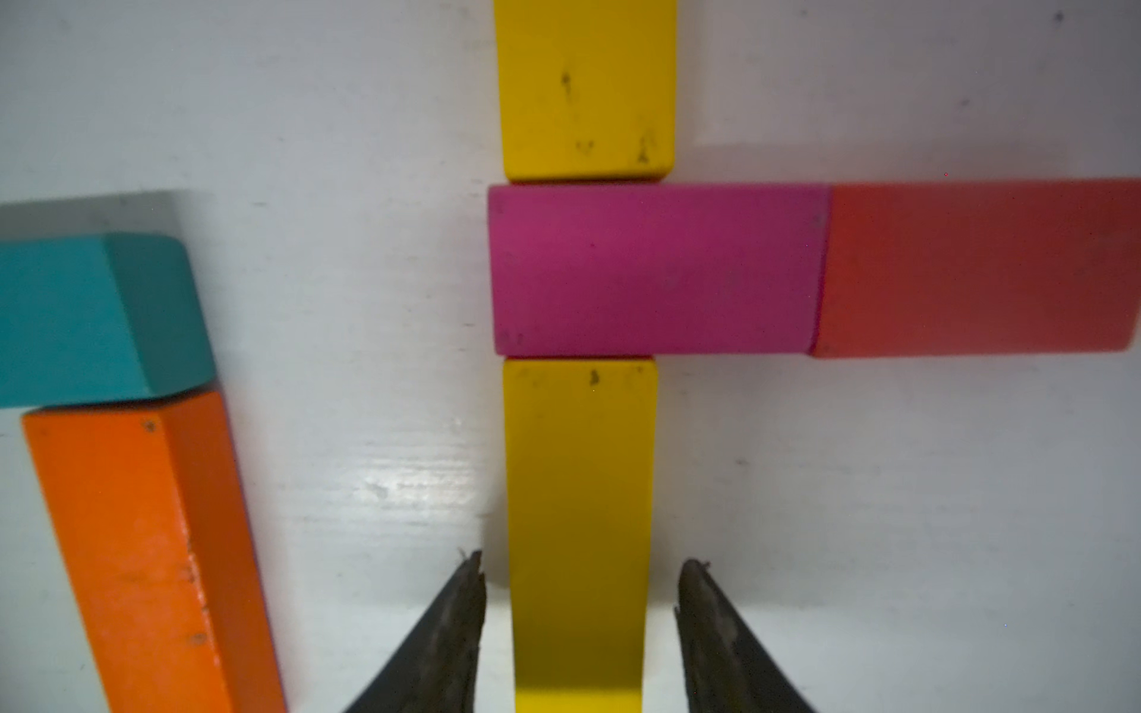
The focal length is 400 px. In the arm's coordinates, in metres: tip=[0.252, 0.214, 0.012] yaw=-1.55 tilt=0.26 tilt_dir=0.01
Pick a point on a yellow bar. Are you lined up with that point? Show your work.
Yellow bar: pixel (576, 407)
Going straight down, the gripper lands at: (590, 587)
Gap right in the image ≈ -0.004 m
Gap up in the image ≈ 0.044 m
Image right, in the arm's axes = (cos(yaw), sin(yaw)) = (cos(-1.55), sin(-1.55)) = (0.021, -1.000)
Image up, in the arm's axes = (-sin(yaw), cos(yaw)) = (1.000, 0.021)
Move = gap right * image right + gap up * image up = -0.004 * (0.021, -1.000) + 0.044 * (1.000, 0.021) = (0.044, 0.005) m
Target = tip + move = (0.252, 0.214) + (0.044, 0.005) = (0.296, 0.219) m
Length of the move = sqrt(0.044^2 + 0.005^2) = 0.044 m
Lined up (within 0.02 m)? 0.044 >= 0.02, so no
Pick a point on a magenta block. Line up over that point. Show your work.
Magenta block: pixel (632, 268)
Going straight down, the gripper lands at: (590, 587)
Gap right in the image ≈ 0.005 m
Gap up in the image ≈ 0.069 m
Image right, in the arm's axes = (cos(yaw), sin(yaw)) = (cos(-1.55), sin(-1.55)) = (0.021, -1.000)
Image up, in the arm's axes = (-sin(yaw), cos(yaw)) = (1.000, 0.021)
Move = gap right * image right + gap up * image up = 0.005 * (0.021, -1.000) + 0.069 * (1.000, 0.021) = (0.069, -0.004) m
Target = tip + move = (0.252, 0.214) + (0.069, -0.004) = (0.321, 0.210) m
Length of the move = sqrt(0.069^2 + (-0.004)^2) = 0.069 m
Lined up already (within 0.02 m)? 0.069 >= 0.02, so no
